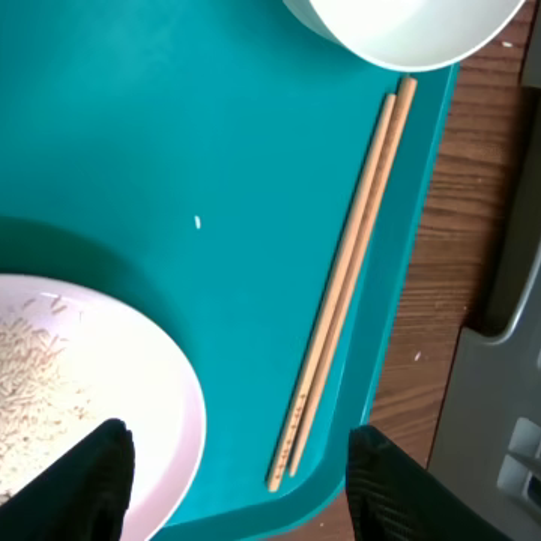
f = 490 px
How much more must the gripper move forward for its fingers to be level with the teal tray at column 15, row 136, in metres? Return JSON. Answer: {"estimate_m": 0.114}
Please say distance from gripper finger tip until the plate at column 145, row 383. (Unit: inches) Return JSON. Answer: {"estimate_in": 5.9}
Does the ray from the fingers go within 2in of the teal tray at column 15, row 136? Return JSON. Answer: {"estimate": false}
